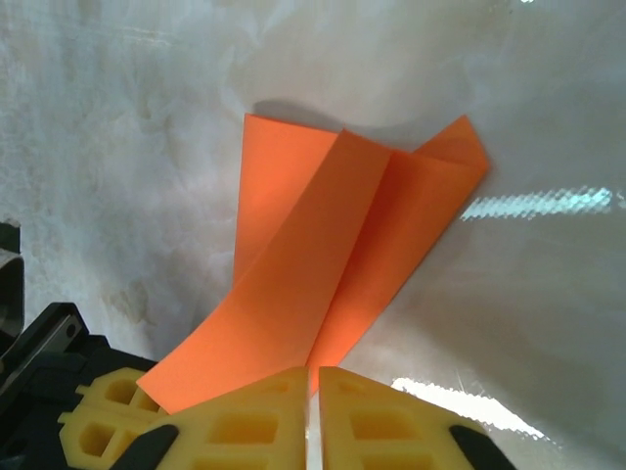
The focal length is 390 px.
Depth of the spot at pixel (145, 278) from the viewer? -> 0.208 m
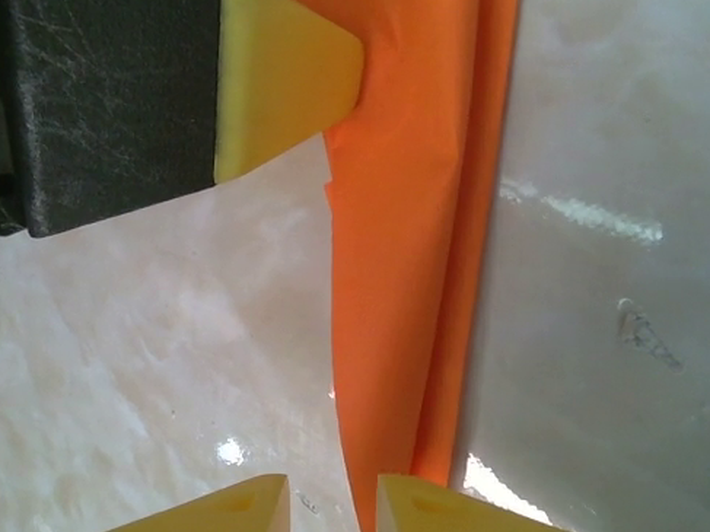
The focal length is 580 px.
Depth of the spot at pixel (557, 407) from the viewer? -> 0.105 m
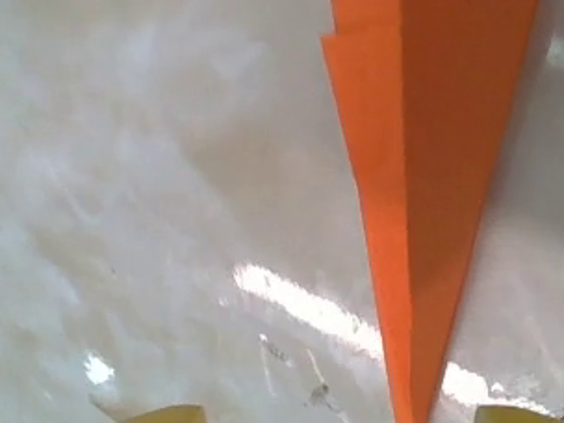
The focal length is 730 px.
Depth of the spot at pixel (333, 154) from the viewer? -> 0.158 m
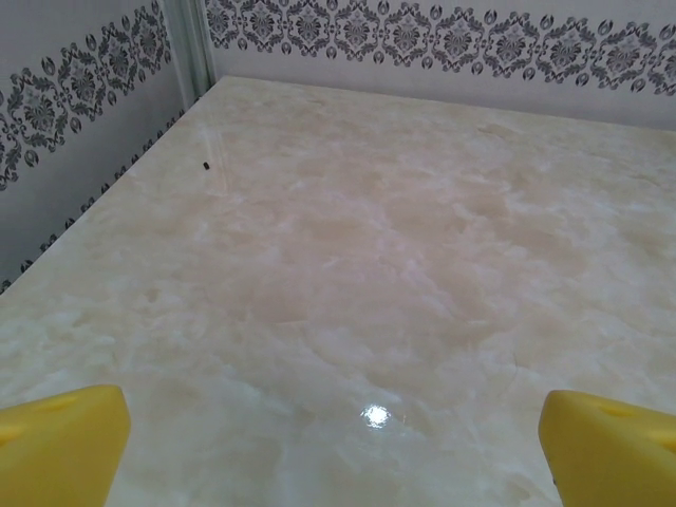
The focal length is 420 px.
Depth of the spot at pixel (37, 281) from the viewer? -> 0.315 m
